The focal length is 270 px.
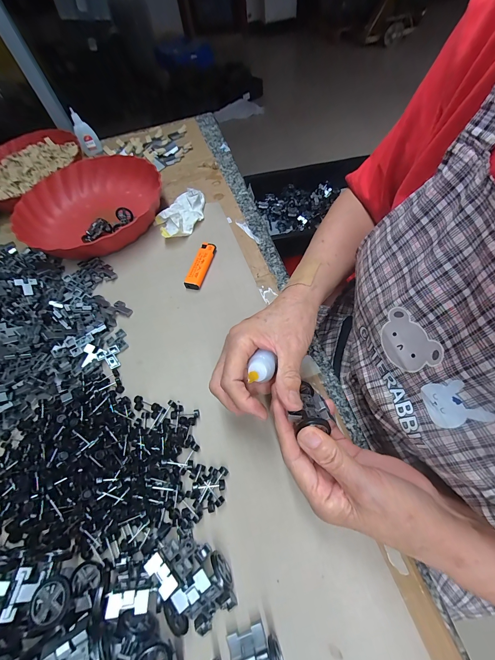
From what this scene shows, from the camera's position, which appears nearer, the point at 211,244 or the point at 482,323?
the point at 482,323

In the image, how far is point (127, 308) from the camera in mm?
382

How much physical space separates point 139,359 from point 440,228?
331 millimetres

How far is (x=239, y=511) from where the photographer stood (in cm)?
24.3

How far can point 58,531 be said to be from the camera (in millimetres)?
241

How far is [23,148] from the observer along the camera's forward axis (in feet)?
2.000

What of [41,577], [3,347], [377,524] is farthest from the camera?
[3,347]

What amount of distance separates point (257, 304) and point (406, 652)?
33.2cm

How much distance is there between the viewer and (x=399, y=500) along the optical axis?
0.585 feet

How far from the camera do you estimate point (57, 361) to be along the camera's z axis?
33.1 centimetres

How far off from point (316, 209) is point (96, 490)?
0.789 meters

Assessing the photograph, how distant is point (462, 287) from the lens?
175 millimetres

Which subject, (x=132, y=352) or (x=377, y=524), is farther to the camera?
(x=132, y=352)

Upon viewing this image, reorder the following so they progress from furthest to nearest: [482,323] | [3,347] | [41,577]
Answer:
[3,347], [41,577], [482,323]

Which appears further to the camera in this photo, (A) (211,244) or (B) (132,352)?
(A) (211,244)

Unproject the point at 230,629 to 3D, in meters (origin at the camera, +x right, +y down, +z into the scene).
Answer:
(-0.013, 0.228, 0.204)

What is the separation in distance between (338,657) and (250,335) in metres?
0.242

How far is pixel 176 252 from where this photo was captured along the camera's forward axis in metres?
0.428

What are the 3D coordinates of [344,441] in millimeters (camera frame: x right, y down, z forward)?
(91, 104, 249)

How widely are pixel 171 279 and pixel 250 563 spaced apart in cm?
34.7

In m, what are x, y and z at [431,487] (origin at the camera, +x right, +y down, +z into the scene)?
(0.141, 0.121, 0.205)

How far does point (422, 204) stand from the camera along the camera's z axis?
20.0 cm

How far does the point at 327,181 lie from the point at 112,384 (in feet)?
2.763
